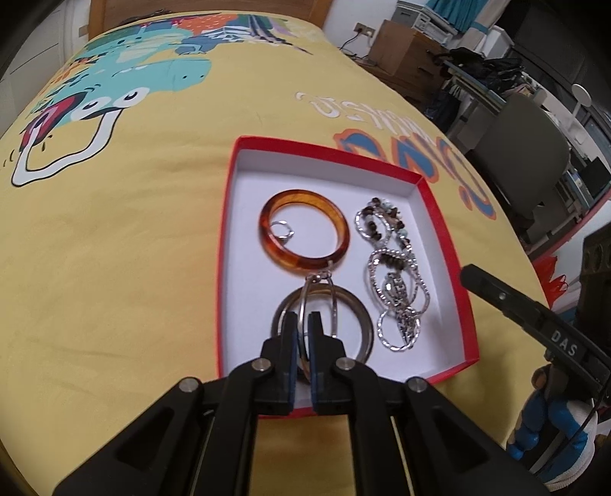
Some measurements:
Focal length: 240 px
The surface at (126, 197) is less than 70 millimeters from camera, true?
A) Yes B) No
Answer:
B)
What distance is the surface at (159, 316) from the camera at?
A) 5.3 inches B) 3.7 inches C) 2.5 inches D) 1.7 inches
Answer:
A)
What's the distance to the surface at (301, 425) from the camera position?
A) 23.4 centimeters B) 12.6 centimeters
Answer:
B)
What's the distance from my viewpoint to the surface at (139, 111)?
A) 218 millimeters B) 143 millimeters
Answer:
A)
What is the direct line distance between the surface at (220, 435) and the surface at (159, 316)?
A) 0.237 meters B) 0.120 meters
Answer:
B)
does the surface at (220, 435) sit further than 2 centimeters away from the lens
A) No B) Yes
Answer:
B)
